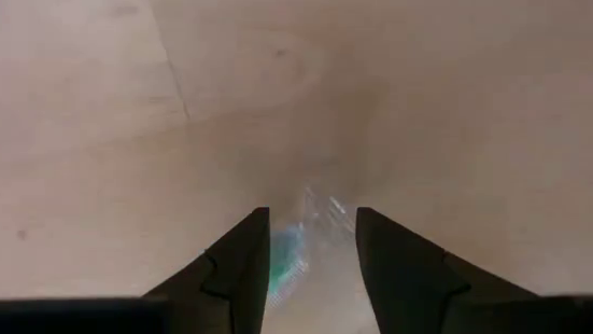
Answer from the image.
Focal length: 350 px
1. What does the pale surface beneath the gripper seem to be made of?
Light-coloured wood
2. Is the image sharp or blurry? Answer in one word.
Blurry
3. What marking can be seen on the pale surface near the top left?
A thin dark line runs down from the top edge.
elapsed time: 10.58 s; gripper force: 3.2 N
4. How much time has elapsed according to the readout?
The elapsed time is 10.58 s.
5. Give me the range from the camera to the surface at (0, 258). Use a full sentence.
The distance between the lens and the surface at (0, 258) is 12.6 cm.
